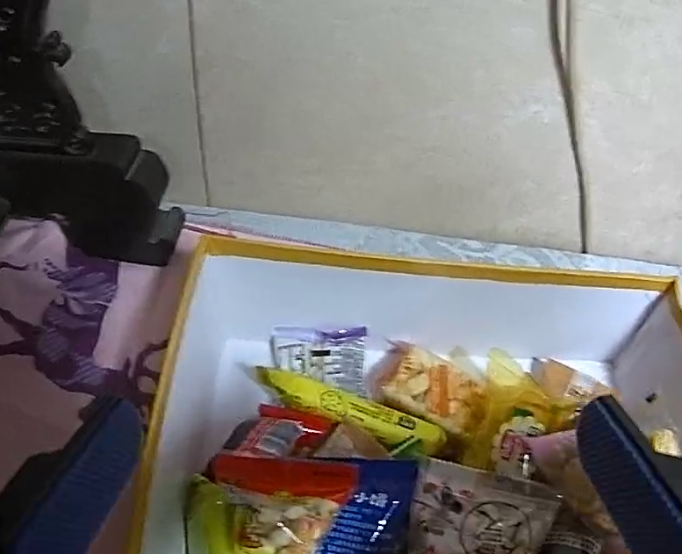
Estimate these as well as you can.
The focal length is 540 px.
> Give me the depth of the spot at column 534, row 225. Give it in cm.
Approx. 49.0 centimeters
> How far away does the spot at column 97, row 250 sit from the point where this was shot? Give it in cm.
Approx. 44.3 centimeters
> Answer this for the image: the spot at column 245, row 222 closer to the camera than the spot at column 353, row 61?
No
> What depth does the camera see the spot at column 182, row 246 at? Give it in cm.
Approx. 46.9 centimeters
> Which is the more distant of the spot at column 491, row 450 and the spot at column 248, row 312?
The spot at column 248, row 312
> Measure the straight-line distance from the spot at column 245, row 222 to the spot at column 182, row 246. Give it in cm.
Approx. 6.5 centimeters
